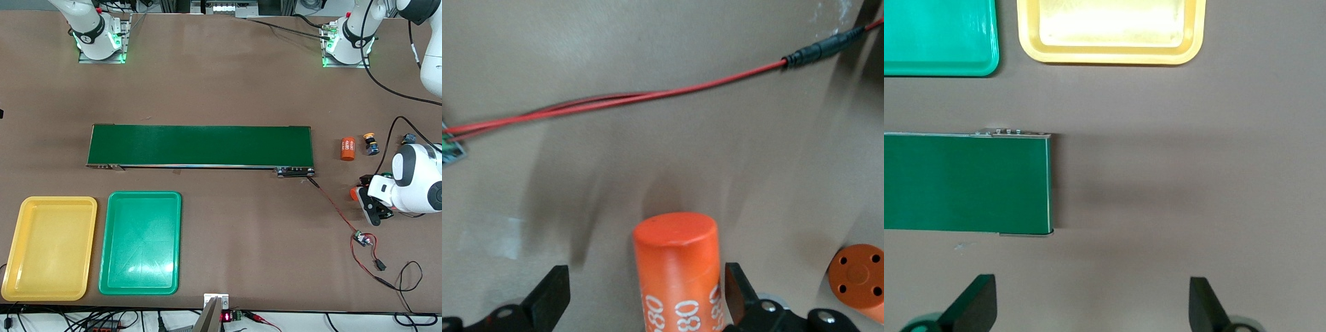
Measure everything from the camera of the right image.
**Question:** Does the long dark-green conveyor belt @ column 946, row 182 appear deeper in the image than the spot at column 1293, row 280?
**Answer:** No

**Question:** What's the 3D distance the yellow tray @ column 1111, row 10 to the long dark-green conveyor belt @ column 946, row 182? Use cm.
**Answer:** 35.4

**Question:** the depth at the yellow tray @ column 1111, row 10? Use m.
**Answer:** 0.486

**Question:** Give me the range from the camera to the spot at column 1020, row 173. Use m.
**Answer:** 0.489

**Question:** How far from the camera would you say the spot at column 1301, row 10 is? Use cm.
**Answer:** 47.0

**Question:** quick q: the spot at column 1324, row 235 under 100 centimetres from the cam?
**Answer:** Yes

